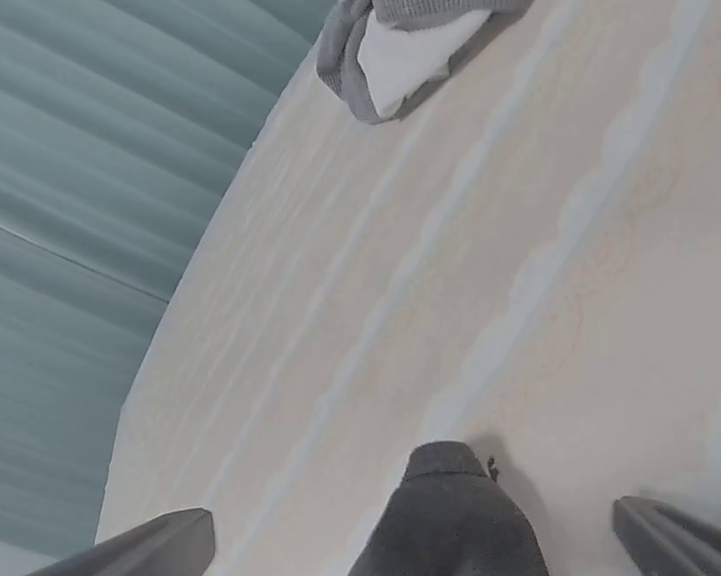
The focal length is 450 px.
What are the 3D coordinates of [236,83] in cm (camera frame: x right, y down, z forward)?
(-40.4, -65.1, 136.0)

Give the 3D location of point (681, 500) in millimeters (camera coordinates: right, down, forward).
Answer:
(70, 47, 79)

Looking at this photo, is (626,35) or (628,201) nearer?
(628,201)

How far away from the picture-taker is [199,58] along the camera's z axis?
4.241 ft

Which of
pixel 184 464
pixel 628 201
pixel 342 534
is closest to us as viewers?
pixel 628 201

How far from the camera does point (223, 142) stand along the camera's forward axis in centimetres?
141.9

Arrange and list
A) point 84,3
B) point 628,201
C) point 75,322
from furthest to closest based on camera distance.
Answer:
point 75,322, point 84,3, point 628,201

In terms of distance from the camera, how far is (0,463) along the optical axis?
1.571 metres

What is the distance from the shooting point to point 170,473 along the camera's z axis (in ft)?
1.516

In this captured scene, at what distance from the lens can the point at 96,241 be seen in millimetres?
1408

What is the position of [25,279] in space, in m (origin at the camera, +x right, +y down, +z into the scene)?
(-1.156, -0.029, 1.368)

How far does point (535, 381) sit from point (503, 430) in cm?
1.8

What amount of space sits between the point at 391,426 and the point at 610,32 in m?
0.187

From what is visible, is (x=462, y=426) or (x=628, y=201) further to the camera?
(x=462, y=426)

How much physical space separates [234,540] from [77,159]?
1430 millimetres

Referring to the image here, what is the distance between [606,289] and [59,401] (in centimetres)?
196.9

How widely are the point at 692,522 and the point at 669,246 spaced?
2.84 inches

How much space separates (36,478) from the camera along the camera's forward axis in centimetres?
165.5

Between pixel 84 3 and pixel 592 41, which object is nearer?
pixel 592 41

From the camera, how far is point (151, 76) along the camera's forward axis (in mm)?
1265

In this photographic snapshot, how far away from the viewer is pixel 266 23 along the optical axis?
4.301ft

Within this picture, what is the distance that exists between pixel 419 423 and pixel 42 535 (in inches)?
98.85

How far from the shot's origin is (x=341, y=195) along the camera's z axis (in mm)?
337
